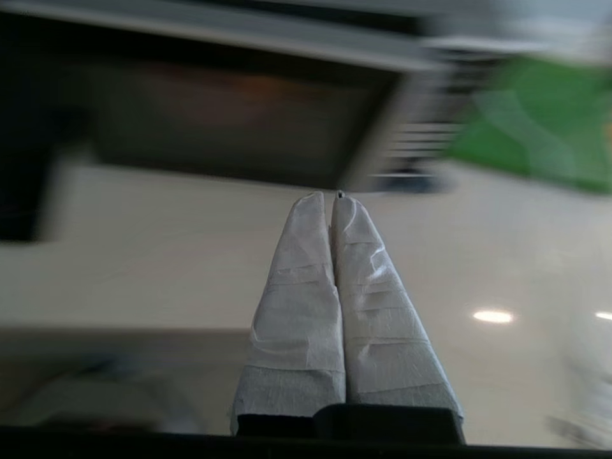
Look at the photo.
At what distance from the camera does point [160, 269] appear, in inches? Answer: 21.3 in
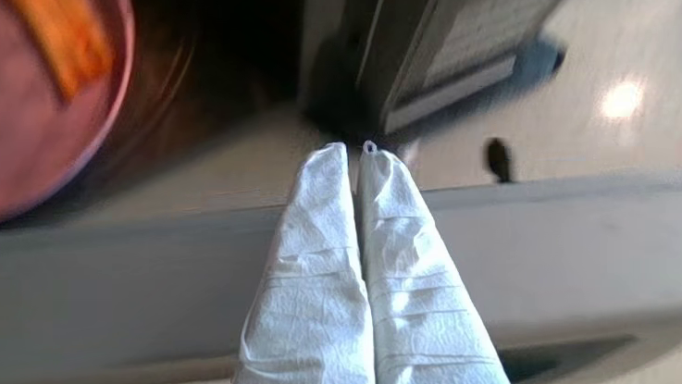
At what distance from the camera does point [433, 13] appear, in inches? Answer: 10.5 in
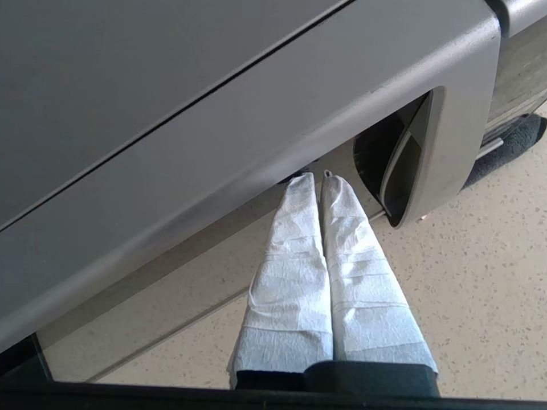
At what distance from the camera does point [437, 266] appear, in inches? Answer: 13.3 in
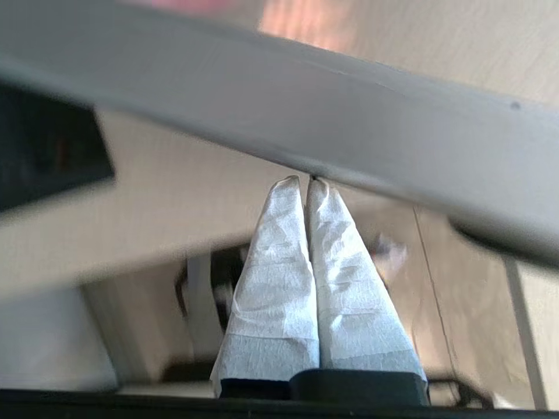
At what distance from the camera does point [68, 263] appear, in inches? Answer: 18.0 in
